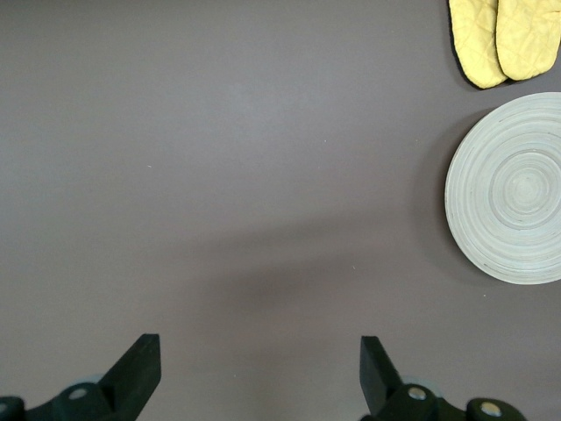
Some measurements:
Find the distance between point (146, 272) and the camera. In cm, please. 55.8 centimetres
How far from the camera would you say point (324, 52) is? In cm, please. 51.2 centimetres
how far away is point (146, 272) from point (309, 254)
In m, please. 0.270 metres
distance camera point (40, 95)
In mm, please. 512 millimetres
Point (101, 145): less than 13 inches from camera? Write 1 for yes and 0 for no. 0
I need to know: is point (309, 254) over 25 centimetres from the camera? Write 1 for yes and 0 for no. 1
